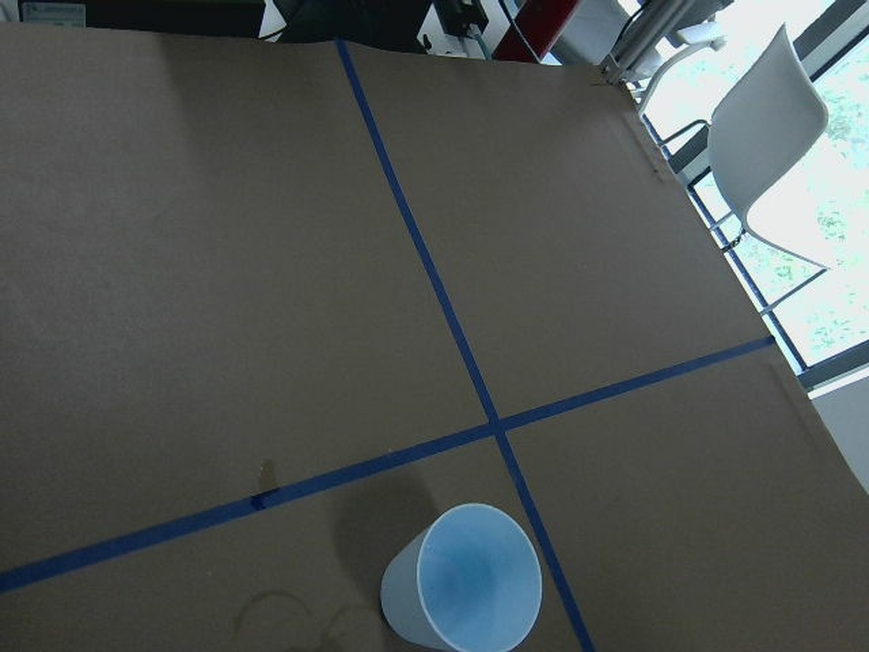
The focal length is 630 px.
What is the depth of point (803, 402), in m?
0.67
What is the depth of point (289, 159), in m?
0.52
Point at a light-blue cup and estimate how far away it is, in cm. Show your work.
Location: (463, 590)
Edges: (383, 577), (541, 577)
Size in the image = 541 − 383 = 158 px
Real size ≈ 9.4 cm
Depth = focal length × real size / size in the image = 630 × 9.4 / 158 = 37.5 cm
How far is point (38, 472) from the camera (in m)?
0.34
